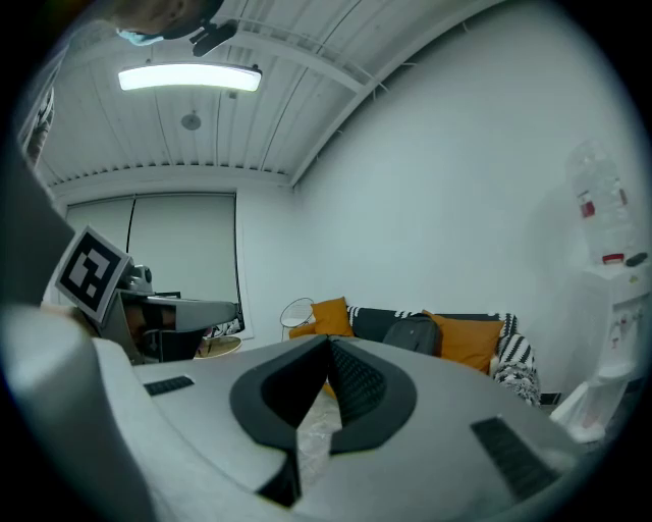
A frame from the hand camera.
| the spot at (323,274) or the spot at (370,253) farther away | spot at (323,274) |
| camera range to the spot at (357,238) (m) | 1.54 |
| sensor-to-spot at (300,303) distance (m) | 2.34 |
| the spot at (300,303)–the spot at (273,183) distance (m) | 2.10 |
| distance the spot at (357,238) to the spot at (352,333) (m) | 0.97 |
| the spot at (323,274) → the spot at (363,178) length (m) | 1.29 |
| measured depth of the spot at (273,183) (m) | 2.46 |
